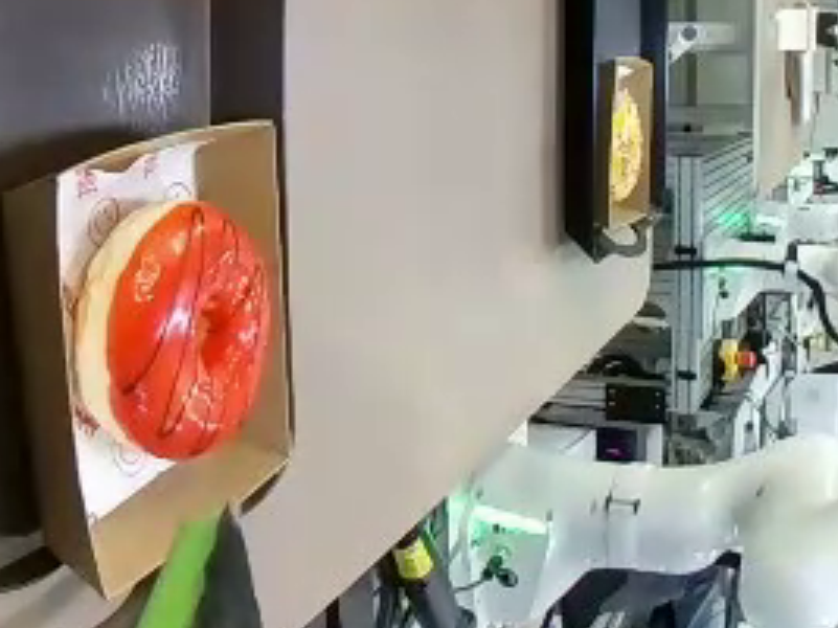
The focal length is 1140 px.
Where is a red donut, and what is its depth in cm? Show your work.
Position in the image: (174, 287)
Opposite edges: (144, 450), (200, 205)
Size in the image = √((200 − 144)² + (450 − 205)²) = 251 px
Physical size ≈ 8.8 cm
Distance = focal length × physical size / size in the image = 1140 × 8.8 / 251 = 40.0 cm
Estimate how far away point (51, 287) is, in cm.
31.8
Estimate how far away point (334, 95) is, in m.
0.553
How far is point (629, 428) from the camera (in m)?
2.762
